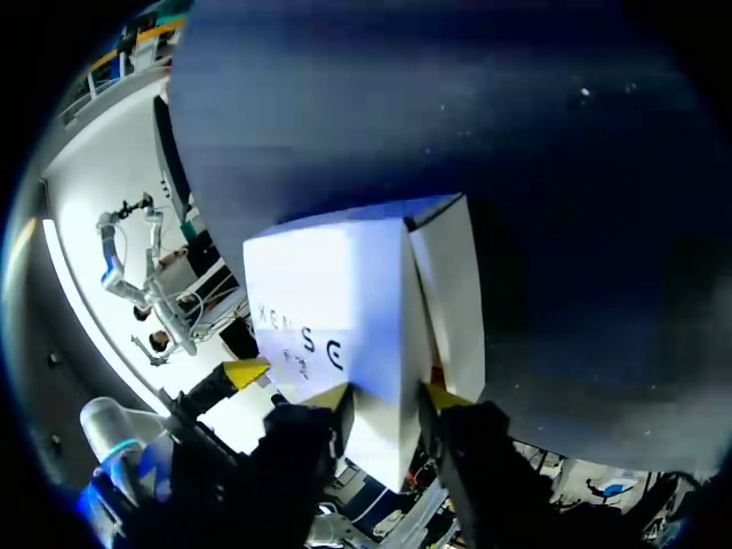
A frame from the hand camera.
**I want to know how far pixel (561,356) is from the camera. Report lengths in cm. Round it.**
roughly 10 centimetres

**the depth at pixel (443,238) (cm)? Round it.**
roughly 8 centimetres

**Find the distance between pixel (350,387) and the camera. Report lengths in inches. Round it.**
roughly 4 inches

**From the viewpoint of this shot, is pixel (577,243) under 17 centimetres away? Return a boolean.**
true

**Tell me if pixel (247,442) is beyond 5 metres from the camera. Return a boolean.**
false

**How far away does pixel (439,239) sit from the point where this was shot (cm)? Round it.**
roughly 8 centimetres

